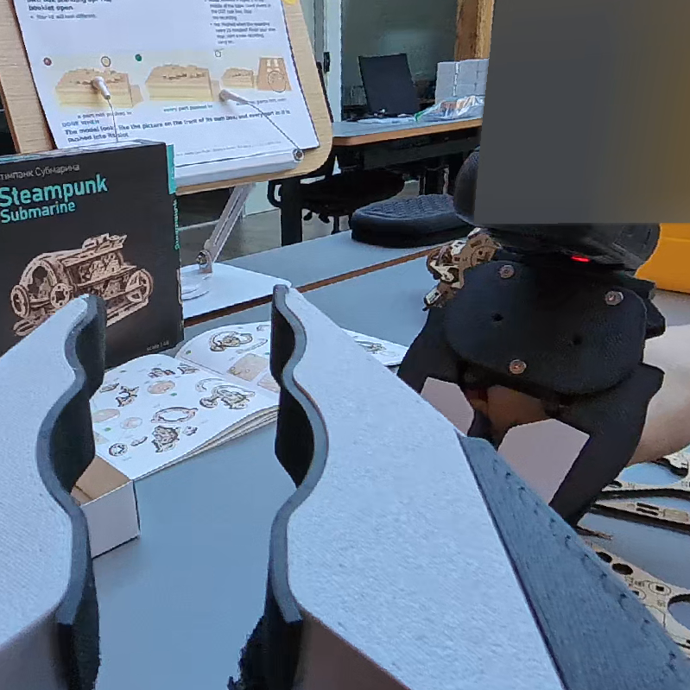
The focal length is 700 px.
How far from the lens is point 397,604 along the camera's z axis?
7.4 centimetres

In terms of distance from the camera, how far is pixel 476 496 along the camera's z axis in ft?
0.29

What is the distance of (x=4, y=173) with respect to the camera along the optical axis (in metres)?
0.43

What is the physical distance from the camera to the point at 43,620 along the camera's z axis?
65 millimetres

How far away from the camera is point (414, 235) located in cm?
91.9

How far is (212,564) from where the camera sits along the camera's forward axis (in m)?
0.32

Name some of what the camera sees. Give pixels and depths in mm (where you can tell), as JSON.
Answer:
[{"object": "wooden assembly", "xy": [453, 262]}, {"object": "black kit box", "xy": [46, 258], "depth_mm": 468}, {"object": "open booklet", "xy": [189, 410], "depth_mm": 450}]

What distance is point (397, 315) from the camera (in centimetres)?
67.3
